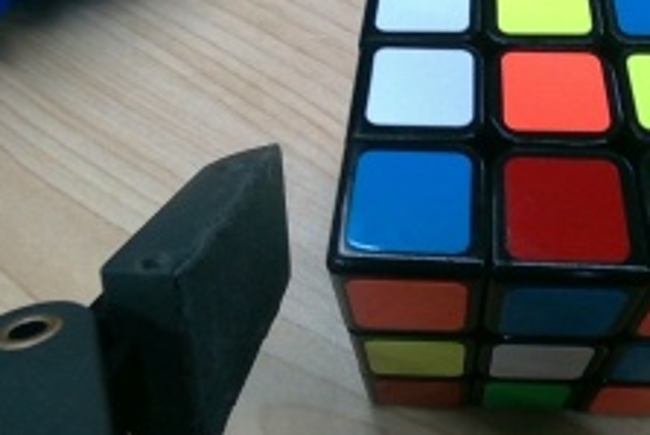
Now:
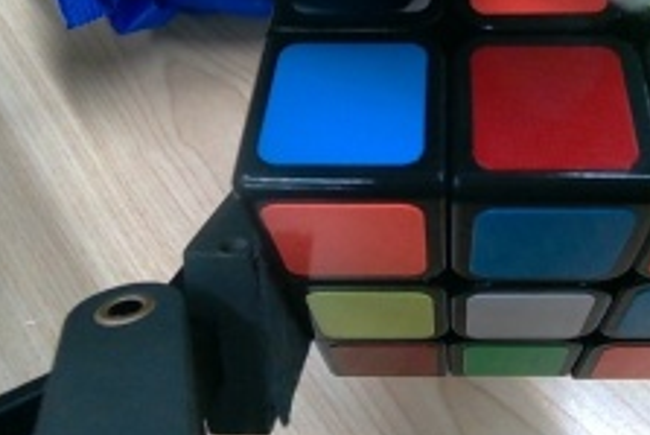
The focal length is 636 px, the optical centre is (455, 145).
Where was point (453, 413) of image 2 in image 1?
hidden
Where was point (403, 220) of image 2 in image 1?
moved
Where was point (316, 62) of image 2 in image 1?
moved
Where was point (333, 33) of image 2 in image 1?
moved
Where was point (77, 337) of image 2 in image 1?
on the gripper
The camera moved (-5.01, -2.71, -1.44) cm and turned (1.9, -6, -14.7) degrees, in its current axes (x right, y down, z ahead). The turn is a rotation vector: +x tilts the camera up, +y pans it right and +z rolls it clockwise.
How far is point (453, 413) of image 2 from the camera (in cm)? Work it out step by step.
In image 1: hidden, so can't triangulate
Depth by eye ≈ 14.1 cm
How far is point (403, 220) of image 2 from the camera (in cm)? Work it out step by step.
In image 1: it moved, so can't triangulate
Depth by eye ≈ 6.6 cm
